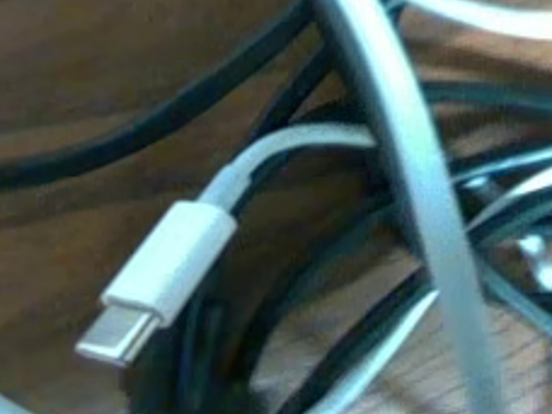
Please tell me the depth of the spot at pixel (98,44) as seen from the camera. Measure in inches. Its depth is about 5.7 inches.
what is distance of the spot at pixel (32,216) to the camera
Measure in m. It's roughly 0.141 metres from the lens.
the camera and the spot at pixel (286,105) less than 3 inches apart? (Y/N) N.
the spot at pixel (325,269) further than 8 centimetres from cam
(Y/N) Y.
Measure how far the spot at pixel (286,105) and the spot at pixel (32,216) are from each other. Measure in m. It comes to 0.045 metres.
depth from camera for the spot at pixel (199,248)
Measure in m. Estimated at 0.119 metres.
